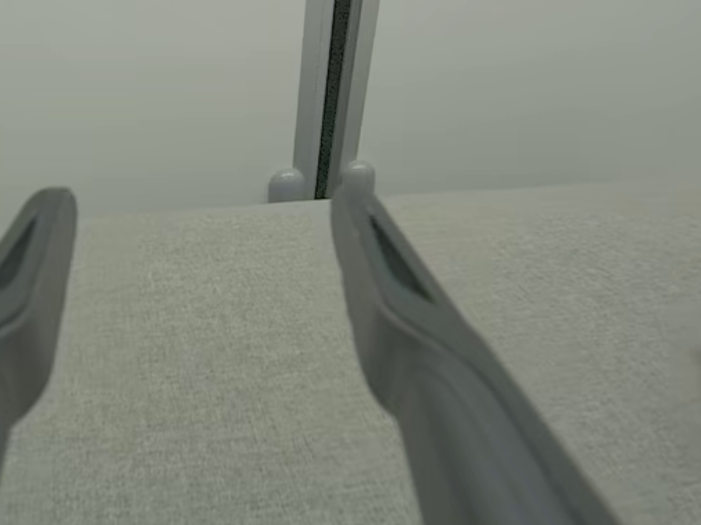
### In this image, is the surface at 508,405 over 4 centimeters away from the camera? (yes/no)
yes

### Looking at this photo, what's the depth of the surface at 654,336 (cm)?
31.9 centimeters

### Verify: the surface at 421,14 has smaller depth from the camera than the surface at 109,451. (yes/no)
no

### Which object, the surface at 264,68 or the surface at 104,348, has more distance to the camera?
the surface at 264,68

